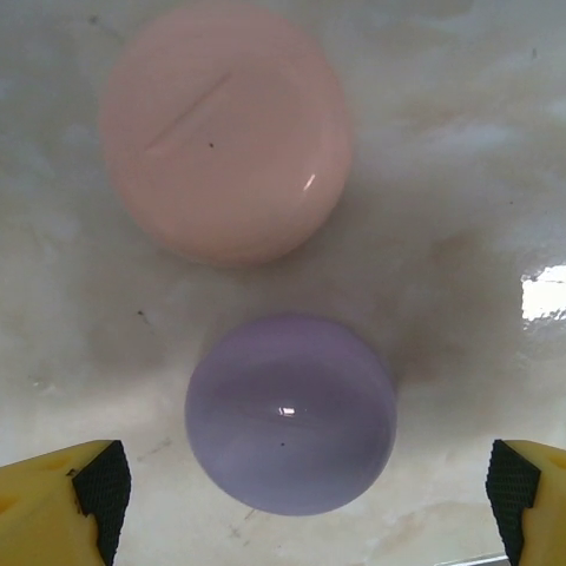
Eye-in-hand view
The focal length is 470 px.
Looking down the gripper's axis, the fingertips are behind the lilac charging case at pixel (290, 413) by 9 mm.
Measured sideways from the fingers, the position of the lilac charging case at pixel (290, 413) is 4 mm to the left.
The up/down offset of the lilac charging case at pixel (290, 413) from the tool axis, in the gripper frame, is 5 mm up.
